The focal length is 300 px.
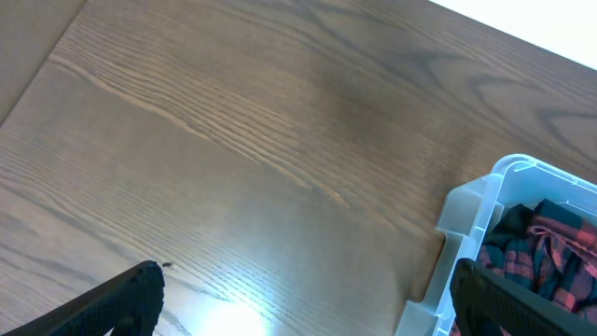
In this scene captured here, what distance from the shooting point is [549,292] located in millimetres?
314

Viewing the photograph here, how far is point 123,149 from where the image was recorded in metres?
0.448

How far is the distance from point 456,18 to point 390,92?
16.8 centimetres

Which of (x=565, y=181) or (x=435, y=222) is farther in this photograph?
(x=435, y=222)

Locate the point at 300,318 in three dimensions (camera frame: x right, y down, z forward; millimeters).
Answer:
(1, 201, 405)

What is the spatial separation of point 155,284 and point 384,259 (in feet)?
1.219

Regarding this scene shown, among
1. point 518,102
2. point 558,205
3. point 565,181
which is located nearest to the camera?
point 565,181

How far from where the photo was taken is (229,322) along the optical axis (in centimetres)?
40.6

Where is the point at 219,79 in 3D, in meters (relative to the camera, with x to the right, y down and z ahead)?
(-0.124, -0.137, 0.464)

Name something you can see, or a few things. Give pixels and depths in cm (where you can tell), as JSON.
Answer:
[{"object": "shirt", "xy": [547, 254], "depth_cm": 32.6}, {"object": "container", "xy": [453, 250]}]

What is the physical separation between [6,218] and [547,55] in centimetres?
84.3

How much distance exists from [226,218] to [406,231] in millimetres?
253

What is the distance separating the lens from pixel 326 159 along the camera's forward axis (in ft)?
1.446

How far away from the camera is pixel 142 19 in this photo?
1.588 ft

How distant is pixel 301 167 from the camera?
1.442 ft

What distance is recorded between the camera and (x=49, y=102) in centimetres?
46.3

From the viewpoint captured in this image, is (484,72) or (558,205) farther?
(484,72)

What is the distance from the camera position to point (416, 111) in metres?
0.451
